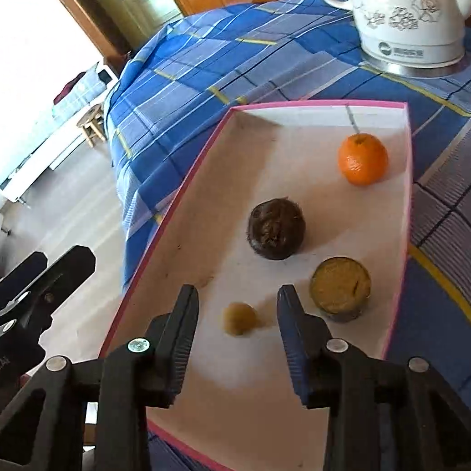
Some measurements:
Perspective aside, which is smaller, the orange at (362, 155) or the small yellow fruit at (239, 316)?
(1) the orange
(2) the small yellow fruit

(2) the small yellow fruit

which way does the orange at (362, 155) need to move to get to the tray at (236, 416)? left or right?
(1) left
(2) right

(1) left

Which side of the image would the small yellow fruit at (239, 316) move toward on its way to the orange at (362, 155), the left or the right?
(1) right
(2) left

(1) right

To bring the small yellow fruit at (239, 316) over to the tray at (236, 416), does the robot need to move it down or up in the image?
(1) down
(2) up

(1) down

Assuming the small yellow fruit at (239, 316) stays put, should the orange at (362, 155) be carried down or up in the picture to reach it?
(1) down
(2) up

(1) down

